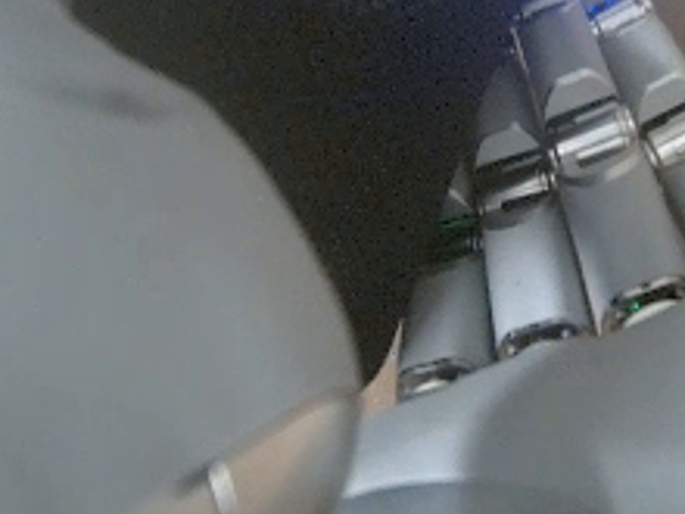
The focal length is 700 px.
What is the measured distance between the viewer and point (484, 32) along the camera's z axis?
0.09 metres

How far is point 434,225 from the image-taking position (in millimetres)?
108

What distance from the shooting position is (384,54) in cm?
9.2

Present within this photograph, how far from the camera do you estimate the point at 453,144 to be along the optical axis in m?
0.10

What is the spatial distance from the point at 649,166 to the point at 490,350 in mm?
33

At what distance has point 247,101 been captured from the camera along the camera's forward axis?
0.10m

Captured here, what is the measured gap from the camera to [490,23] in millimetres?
94

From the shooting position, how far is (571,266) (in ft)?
0.30

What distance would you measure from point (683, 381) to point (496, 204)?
48 millimetres

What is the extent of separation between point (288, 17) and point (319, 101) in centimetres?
1.1

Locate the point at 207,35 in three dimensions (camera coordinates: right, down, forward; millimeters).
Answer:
(-16, -26, 93)

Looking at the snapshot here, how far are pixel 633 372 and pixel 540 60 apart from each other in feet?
0.22

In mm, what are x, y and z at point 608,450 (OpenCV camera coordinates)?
(23, 15, 58)

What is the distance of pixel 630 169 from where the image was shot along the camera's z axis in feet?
0.30

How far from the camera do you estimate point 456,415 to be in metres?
0.07

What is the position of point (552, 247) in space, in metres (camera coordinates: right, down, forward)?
(0.030, -0.001, 0.095)
